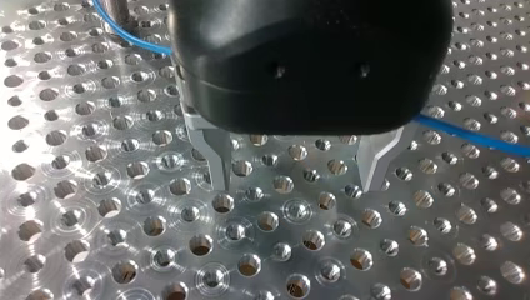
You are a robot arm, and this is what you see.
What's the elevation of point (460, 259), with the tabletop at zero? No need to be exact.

about 0 cm

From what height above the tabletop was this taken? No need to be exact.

about 14 cm

